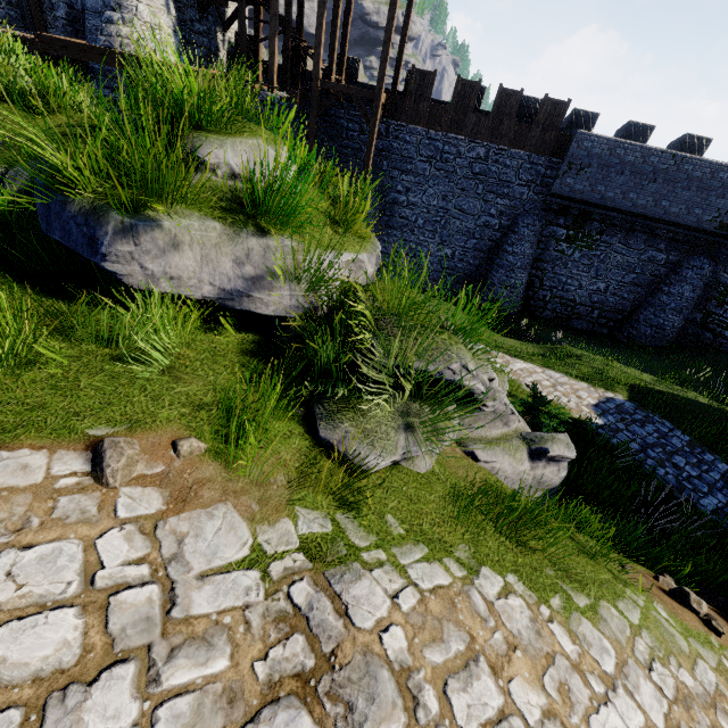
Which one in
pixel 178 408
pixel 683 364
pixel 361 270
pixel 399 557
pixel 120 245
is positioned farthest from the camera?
pixel 683 364

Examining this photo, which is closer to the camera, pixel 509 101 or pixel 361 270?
pixel 361 270

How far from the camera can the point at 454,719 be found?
6.24ft

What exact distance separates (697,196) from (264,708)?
23.1 meters

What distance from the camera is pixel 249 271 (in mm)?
3584

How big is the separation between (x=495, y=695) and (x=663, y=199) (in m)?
21.7

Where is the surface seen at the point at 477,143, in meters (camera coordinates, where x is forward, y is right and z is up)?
(17.50, 5.44, 10.58)

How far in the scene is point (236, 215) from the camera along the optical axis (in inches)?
143

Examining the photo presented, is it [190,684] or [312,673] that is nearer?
[190,684]

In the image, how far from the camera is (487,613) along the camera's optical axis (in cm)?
251

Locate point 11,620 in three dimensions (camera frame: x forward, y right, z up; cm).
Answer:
(161, -156, -114)

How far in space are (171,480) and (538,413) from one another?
8.01 m

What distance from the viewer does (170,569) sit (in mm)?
2039

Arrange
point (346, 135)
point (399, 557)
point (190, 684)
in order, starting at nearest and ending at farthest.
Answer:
point (190, 684) → point (399, 557) → point (346, 135)

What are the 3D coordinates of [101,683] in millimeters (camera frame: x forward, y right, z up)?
(1576, -1135, -1382)

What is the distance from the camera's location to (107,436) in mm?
2479

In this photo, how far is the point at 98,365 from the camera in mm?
2887

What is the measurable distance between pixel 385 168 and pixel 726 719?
2075 centimetres

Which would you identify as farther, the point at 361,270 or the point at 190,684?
the point at 361,270

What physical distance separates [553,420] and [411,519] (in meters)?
6.51

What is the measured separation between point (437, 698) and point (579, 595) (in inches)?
77.5

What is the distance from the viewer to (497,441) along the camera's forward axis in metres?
5.20

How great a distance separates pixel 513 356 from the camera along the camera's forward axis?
12.9 metres
